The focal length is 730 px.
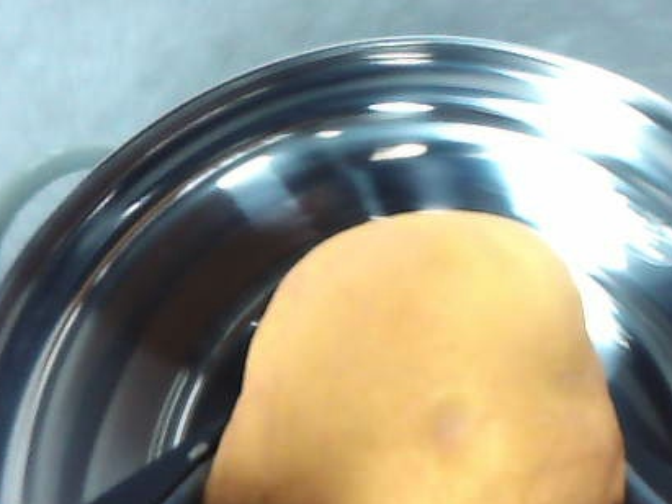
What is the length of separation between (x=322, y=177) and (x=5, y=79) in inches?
11.90

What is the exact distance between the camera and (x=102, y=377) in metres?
0.238

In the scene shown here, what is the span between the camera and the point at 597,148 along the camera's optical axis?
0.629 ft

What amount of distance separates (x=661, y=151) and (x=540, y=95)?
0.035m

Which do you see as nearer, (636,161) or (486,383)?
(486,383)

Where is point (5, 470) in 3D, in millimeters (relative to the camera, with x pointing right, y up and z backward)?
(-92, -61, -213)

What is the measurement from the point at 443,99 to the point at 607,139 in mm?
46

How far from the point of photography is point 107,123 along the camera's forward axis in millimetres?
420

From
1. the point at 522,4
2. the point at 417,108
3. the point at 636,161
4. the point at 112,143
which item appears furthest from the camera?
the point at 112,143

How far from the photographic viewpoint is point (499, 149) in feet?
0.666

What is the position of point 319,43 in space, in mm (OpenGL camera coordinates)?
(-8, 112, -409)

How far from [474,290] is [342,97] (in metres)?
0.129

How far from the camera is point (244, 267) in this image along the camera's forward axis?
0.245 m

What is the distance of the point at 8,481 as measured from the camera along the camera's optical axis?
0.699 ft

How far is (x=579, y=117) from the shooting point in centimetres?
19.3

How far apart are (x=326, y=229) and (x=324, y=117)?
3.6cm

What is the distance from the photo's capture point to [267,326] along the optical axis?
4.20 inches

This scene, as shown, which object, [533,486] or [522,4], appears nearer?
[533,486]

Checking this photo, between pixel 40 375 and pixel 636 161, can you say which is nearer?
pixel 636 161

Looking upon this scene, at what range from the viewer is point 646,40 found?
362 millimetres

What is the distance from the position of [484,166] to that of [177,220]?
3.69 inches

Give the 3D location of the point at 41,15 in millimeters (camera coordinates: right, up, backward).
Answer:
(-172, 138, -465)

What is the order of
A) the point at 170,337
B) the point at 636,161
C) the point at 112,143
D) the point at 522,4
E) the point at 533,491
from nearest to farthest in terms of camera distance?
the point at 533,491
the point at 636,161
the point at 170,337
the point at 522,4
the point at 112,143
